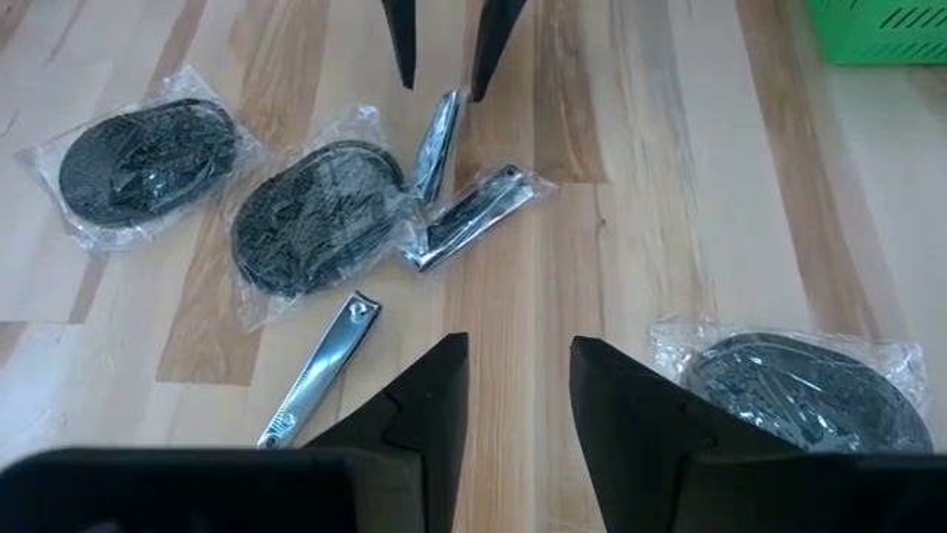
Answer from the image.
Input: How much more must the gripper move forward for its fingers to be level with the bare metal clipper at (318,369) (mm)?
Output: 90 mm.
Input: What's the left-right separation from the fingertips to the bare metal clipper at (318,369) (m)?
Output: 0.081 m left.
